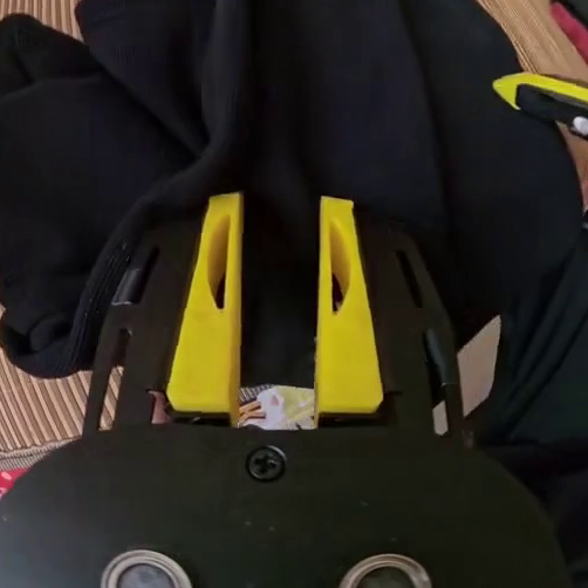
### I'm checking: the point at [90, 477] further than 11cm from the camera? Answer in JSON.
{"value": false}

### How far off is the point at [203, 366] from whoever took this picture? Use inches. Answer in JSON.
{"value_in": 2.9}

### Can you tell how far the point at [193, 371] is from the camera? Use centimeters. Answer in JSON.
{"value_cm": 7.2}

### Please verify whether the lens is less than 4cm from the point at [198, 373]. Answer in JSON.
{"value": false}

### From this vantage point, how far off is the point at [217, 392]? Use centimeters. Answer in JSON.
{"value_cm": 6.9}

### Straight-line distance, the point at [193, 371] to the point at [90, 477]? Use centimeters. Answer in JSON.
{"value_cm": 3.1}

